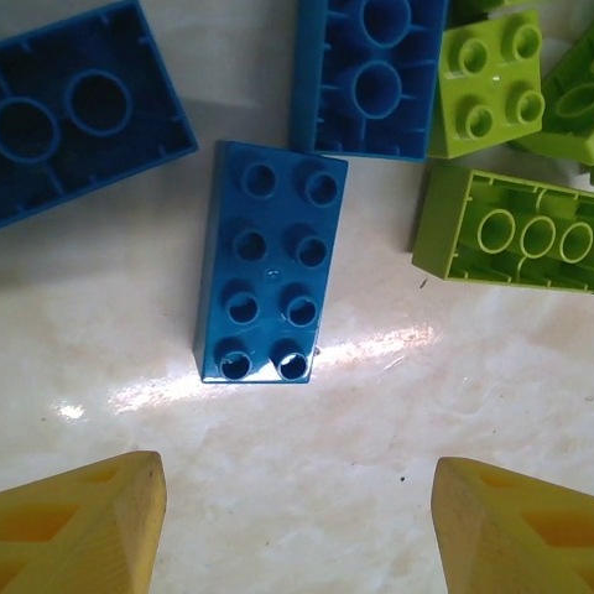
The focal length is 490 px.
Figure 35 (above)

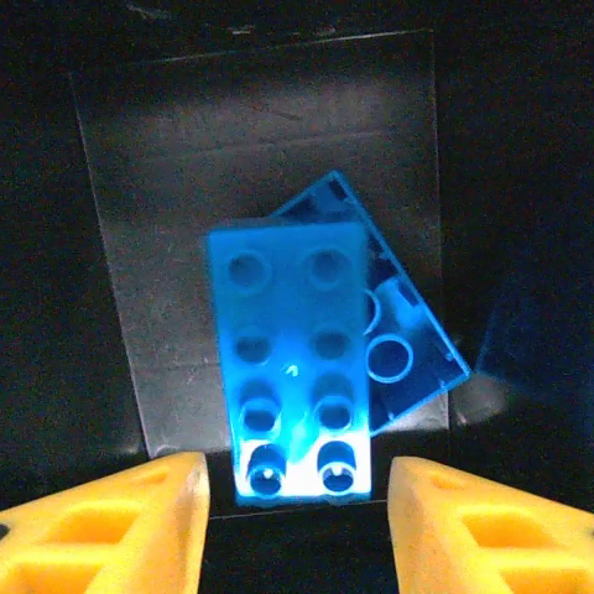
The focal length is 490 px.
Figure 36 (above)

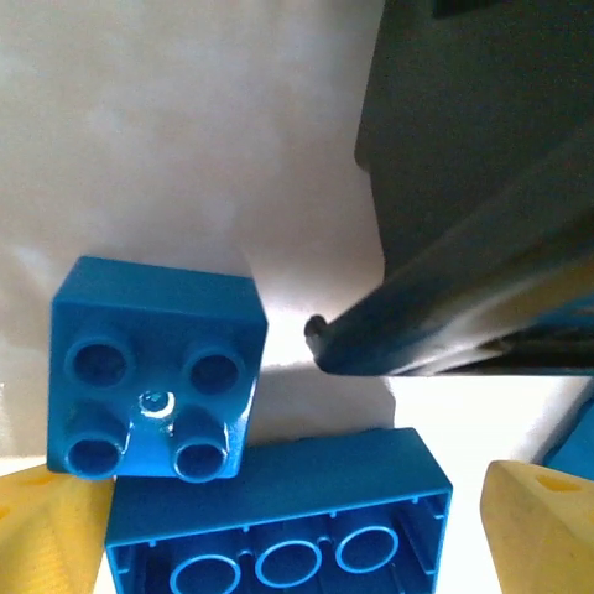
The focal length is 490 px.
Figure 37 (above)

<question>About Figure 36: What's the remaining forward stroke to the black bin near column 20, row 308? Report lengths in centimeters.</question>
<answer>2.0cm</answer>
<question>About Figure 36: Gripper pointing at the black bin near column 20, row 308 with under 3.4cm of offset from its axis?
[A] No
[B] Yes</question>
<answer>A</answer>
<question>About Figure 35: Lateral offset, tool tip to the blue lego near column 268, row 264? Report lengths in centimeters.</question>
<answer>Left by 0.8cm</answer>
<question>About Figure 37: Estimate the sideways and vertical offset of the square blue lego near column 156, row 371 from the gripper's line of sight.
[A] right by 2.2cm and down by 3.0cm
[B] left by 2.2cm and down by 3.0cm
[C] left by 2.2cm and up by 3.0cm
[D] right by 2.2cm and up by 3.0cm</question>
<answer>C</answer>
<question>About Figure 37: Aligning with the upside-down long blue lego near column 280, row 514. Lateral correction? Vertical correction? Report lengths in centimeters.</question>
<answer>Left by 0.4cm and down by 0.1cm</answer>
